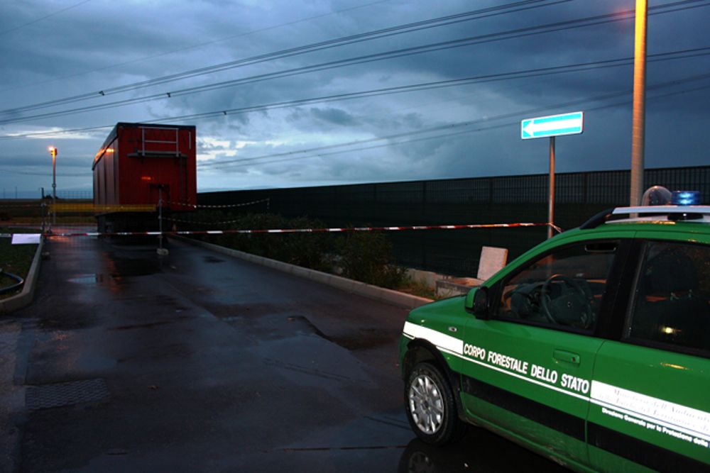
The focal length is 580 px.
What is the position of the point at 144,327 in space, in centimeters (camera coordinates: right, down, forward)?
(-320, 139, 881)

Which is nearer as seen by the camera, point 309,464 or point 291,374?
point 309,464

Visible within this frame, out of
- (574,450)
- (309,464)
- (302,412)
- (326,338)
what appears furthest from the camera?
(326,338)

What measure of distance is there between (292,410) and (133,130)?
20623mm

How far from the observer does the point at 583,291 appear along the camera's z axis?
3699 mm

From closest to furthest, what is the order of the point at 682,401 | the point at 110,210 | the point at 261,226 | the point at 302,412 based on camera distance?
the point at 682,401, the point at 302,412, the point at 261,226, the point at 110,210

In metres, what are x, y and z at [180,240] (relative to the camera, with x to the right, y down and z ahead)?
(-8.31, 0.20, 27.62)

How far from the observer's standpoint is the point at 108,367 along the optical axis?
6742 millimetres

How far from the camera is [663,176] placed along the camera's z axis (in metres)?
10.6

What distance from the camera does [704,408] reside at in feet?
8.62

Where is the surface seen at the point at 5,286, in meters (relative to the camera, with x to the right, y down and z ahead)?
(-6.86, 0.97, 11.36)

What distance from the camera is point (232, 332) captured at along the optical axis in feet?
27.8

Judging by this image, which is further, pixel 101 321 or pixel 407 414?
pixel 101 321

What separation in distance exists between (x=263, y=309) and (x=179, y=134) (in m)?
15.8

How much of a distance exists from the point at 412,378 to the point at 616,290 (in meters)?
1.97

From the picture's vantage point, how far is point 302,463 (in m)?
4.26

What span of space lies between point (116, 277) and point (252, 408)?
10.5 m

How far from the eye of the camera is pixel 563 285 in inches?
156

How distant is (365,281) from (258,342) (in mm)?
5062

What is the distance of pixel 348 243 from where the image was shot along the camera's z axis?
524 inches

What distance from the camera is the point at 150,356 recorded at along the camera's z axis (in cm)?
722

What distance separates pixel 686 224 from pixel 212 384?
4.74 m

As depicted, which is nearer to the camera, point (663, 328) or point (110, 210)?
point (663, 328)
